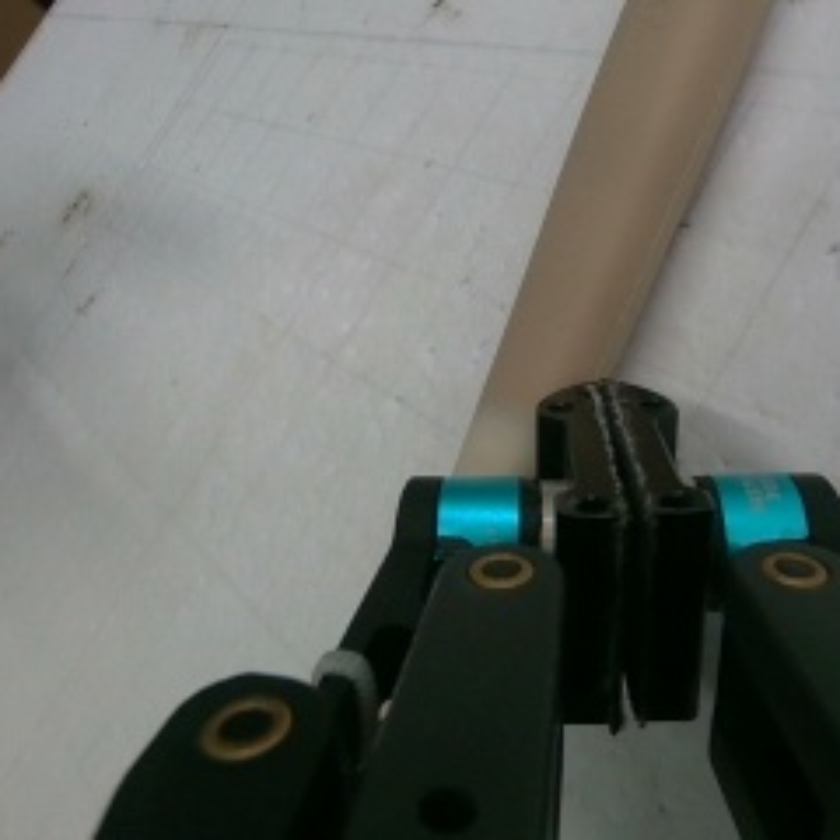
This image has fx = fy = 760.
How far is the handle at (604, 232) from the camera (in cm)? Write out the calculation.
Physical span ~ 1.7 cm
Edge pixels: (550, 210), (667, 257)
Apparent span = sqrt((667 - 550)**2 + (257 - 210)**2) = 126 px
Depth = focal length * physical span / apparent span = 760 * 1.7 / 126 = 10.3 cm
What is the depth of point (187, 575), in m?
0.156
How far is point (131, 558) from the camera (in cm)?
16.9
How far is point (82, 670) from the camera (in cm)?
16.3
